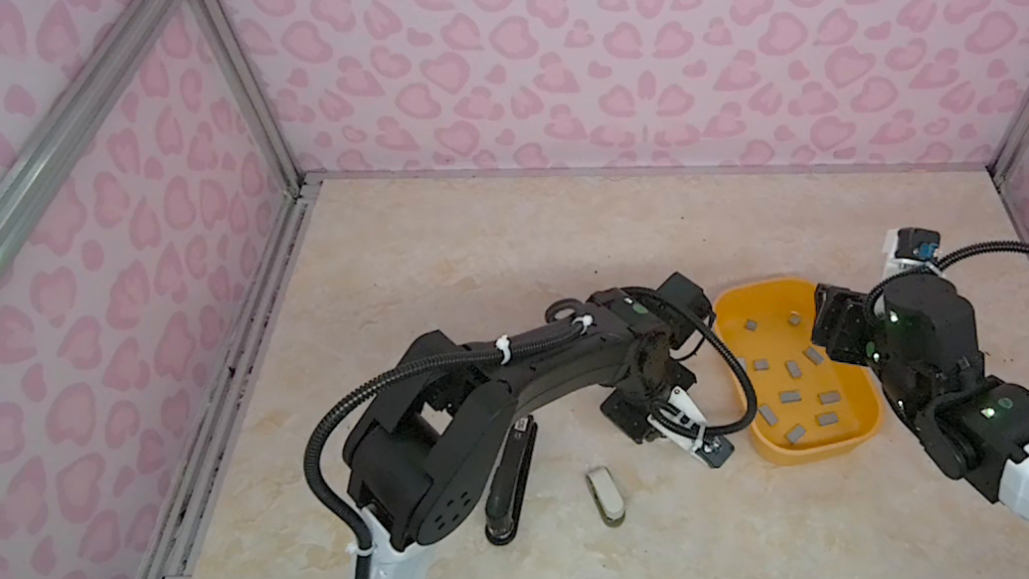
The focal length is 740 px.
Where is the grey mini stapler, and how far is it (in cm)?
(605, 489), 86.0 cm
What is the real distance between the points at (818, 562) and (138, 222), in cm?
89.7
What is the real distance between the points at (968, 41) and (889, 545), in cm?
71.1
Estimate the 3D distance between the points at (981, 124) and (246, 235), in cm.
118.4
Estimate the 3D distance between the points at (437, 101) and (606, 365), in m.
0.65
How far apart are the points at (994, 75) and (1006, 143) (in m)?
0.15
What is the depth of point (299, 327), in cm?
105.6
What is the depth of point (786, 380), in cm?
99.1
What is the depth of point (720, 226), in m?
1.17
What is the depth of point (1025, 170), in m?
1.22
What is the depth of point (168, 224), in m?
0.95
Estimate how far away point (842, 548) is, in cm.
85.3
